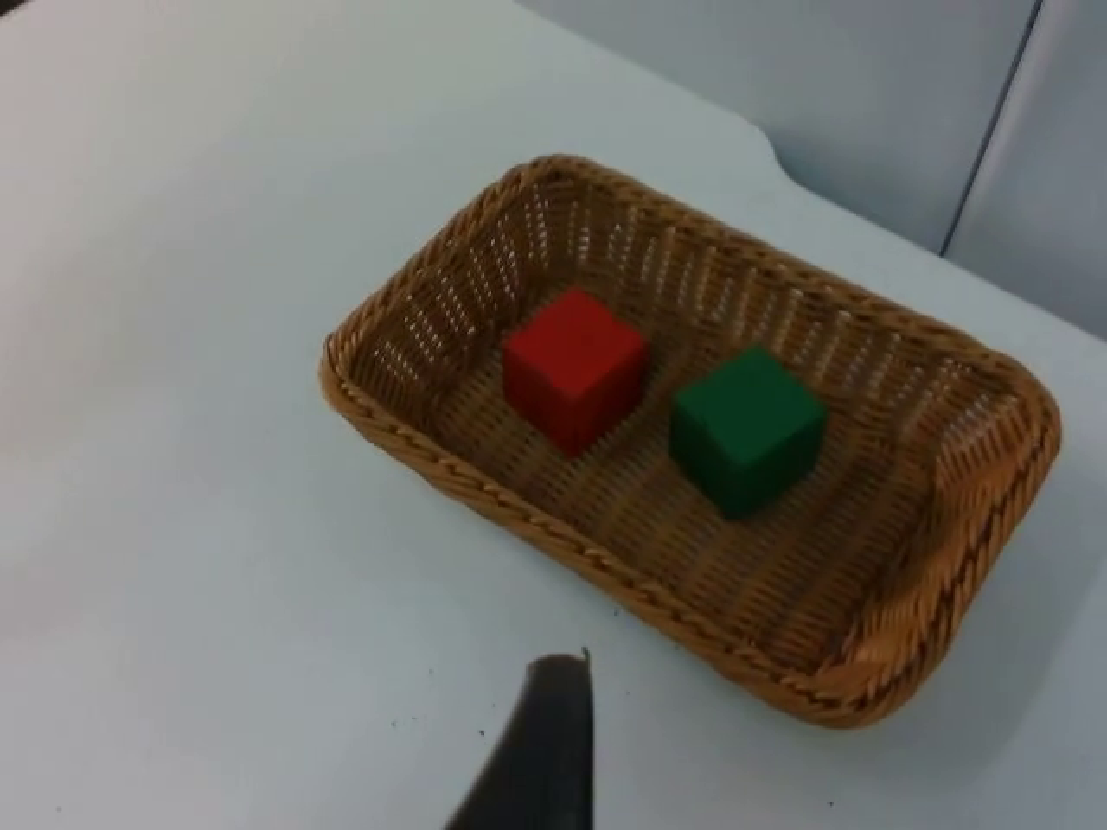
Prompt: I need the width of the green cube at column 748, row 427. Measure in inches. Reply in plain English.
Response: Width-wise, the green cube at column 748, row 427 comes in at 2.7 inches.

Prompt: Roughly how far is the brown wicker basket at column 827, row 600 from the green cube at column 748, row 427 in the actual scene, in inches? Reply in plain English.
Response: The real-world distance between the brown wicker basket at column 827, row 600 and the green cube at column 748, row 427 is approximately 3.4 inches.

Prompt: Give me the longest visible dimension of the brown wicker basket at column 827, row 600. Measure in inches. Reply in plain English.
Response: From one end to the other, the brown wicker basket at column 827, row 600 is roughly 11.5 inches.

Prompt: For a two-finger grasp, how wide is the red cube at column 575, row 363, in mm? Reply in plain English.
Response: The red cube at column 575, row 363 has a width of 67 millimeters.

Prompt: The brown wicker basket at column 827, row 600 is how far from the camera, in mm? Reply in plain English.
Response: The estimated depth of the brown wicker basket at column 827, row 600 from the camera is 467 millimeters.

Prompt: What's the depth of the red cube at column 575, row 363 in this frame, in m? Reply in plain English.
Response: Seen from the camera, the red cube at column 575, row 363 lies at a depth of 0.479 meters.

